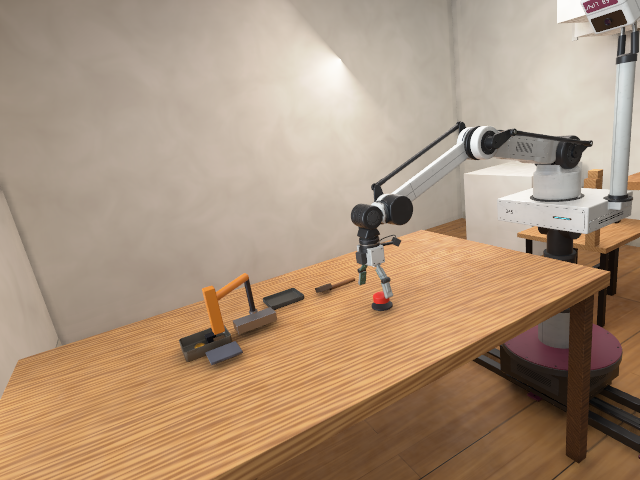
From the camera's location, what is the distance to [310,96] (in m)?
3.685

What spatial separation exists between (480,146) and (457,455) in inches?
48.14

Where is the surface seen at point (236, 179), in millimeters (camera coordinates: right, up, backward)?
(-748, 542, -3496)

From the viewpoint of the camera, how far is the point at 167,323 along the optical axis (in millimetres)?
1386

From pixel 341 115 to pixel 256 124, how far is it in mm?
893

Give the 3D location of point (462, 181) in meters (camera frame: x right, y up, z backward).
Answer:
(1.741, 0.715, -4.765)

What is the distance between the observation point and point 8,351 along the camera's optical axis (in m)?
2.014

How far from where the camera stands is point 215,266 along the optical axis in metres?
3.546

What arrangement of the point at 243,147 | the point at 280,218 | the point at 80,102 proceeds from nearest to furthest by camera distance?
the point at 80,102, the point at 243,147, the point at 280,218

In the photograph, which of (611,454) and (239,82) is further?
(239,82)

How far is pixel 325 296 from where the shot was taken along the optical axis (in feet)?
4.608

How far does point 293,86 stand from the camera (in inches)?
141.36

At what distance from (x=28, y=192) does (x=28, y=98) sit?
2.143ft

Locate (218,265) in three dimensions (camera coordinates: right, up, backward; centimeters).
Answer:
(-92.6, -23.3, -355.8)

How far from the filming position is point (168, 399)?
0.961 m

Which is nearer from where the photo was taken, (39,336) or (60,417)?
(60,417)

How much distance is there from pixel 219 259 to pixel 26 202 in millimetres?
1480

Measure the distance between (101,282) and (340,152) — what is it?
2451 mm

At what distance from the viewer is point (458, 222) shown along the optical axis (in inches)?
187.14

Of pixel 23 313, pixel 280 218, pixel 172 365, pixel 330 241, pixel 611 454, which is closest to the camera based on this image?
pixel 172 365

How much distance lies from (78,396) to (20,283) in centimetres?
198.9

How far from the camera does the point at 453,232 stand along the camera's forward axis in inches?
173.44

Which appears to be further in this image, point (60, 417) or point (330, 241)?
point (330, 241)
